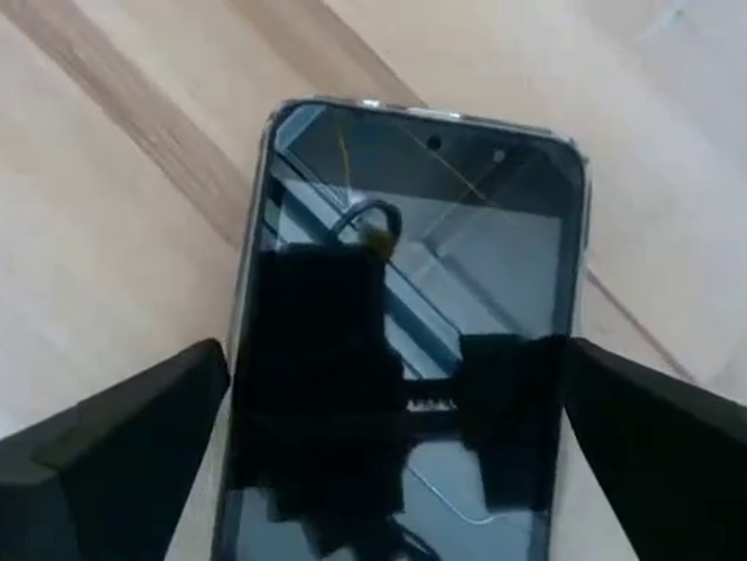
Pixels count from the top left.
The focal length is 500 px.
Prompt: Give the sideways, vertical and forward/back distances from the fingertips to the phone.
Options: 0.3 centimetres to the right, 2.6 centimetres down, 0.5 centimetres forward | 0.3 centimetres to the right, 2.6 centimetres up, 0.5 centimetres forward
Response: 0.3 centimetres to the right, 2.6 centimetres up, 0.5 centimetres forward

